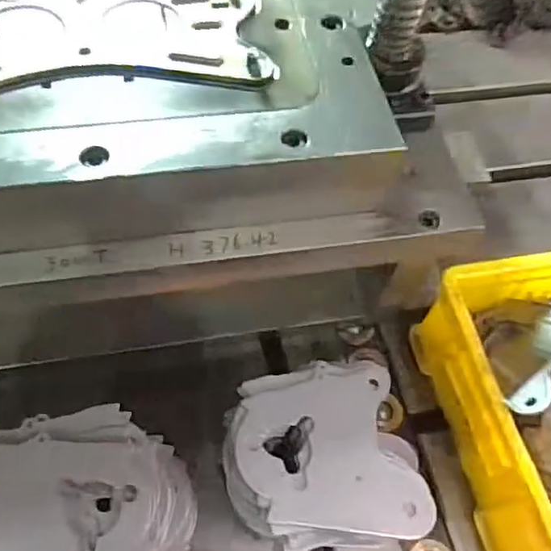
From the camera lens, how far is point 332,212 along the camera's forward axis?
53.9 cm

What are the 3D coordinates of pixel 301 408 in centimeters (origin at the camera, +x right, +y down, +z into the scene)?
(2.0, 10.7, 48.2)

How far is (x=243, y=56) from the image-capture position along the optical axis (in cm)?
49.6

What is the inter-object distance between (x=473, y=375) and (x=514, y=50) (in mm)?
695

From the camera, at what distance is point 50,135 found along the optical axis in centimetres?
44.4

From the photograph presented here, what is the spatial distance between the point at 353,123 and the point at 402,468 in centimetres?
27.3

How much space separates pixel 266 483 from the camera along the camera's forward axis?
1.484 ft

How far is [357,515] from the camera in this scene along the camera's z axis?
0.45 meters

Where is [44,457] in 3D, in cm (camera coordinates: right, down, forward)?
(-17.2, 13.5, 43.5)

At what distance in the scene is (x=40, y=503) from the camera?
422mm

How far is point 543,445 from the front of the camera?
55.5 centimetres

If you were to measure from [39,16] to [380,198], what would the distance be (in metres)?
0.33

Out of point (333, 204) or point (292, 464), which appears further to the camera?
point (333, 204)

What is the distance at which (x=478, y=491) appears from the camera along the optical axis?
576mm

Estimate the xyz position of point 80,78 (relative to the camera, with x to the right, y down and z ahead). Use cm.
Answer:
(-15.5, -15.5, 46.8)

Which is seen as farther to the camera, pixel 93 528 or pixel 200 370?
pixel 200 370

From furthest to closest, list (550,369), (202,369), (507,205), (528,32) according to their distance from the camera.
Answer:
(528,32) > (507,205) > (202,369) > (550,369)

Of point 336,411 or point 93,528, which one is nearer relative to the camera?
point 93,528

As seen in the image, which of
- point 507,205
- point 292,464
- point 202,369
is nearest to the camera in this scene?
point 292,464

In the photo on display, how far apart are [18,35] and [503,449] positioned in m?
0.53

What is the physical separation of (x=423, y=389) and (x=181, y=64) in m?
0.42

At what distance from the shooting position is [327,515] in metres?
0.45

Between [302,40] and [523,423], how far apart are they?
0.40m
